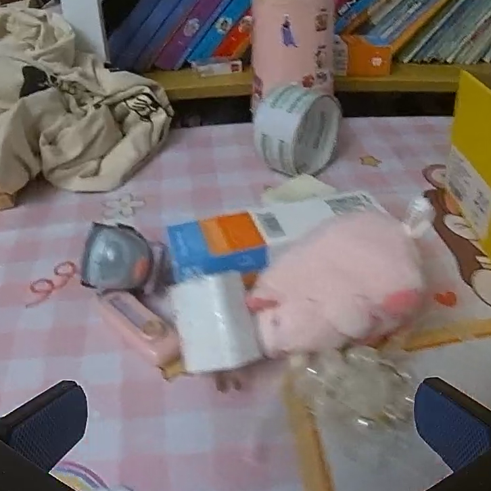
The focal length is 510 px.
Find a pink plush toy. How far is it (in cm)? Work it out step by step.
Location: (350, 281)
Edges: (247, 300), (420, 266)
Span in pixels = sqrt((420 - 247)^2 + (300 - 266)^2) = 176 px
Actual span: about 9.5 cm
Distance from the camera = focal length * actual span / span in pixels = 510 * 9.5 / 176 = 27.5 cm
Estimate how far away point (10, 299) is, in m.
0.350
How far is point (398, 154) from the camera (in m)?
0.506
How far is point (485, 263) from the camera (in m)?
0.369
